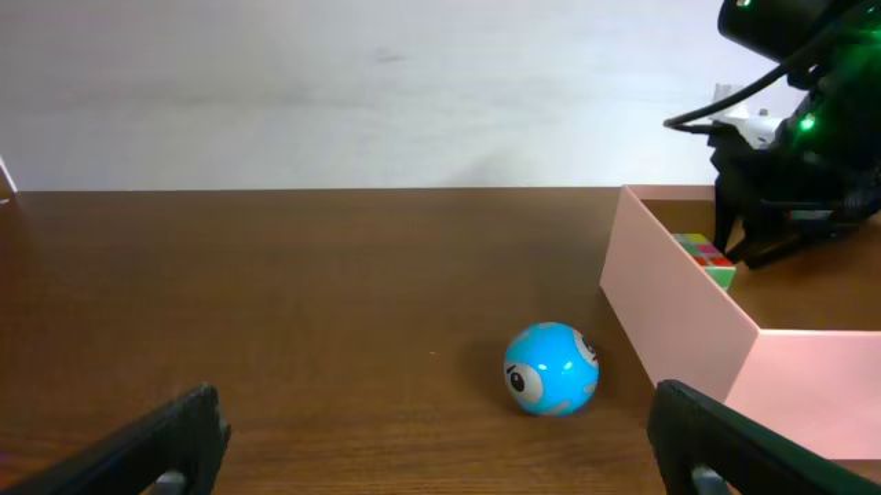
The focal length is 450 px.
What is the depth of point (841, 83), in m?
0.257
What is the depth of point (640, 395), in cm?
31.1
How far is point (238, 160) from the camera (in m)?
0.596
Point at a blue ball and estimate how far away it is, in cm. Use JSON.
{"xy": [552, 365], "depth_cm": 26.5}
